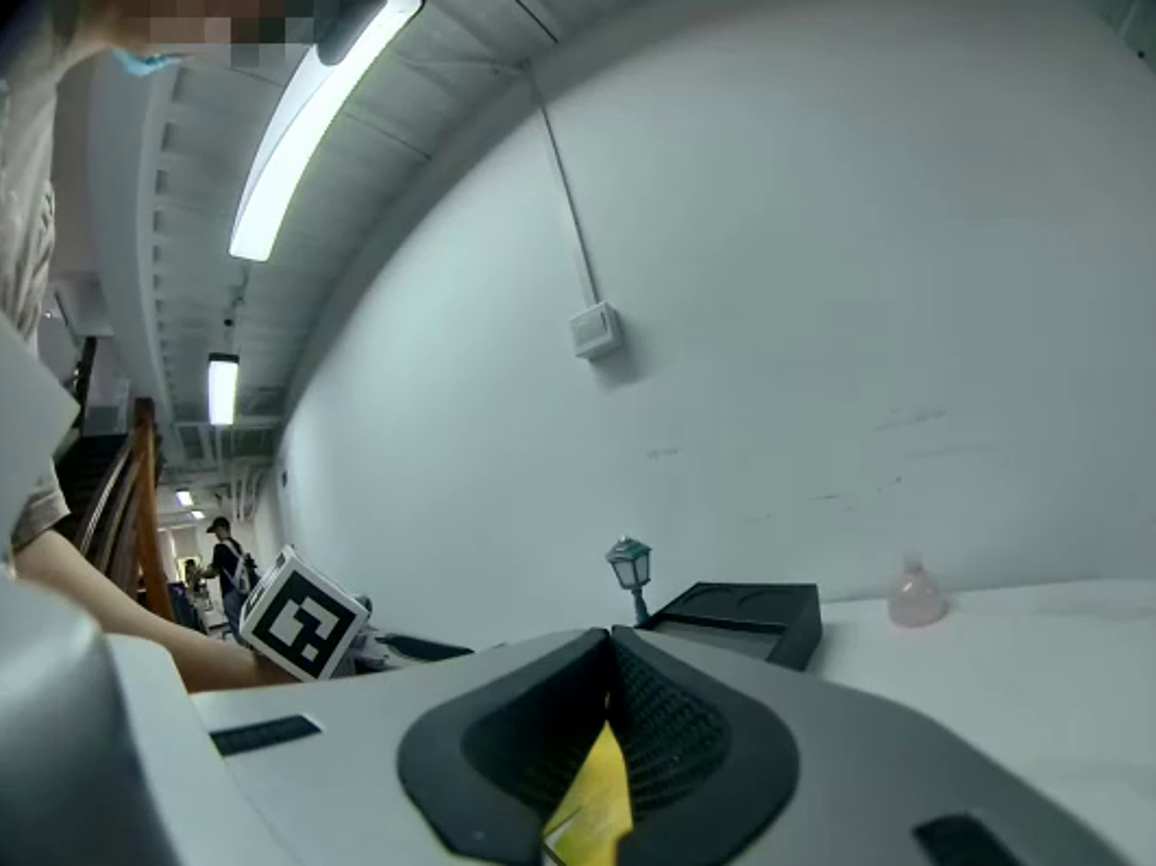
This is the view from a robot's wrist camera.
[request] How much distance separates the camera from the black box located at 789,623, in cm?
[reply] 33.4
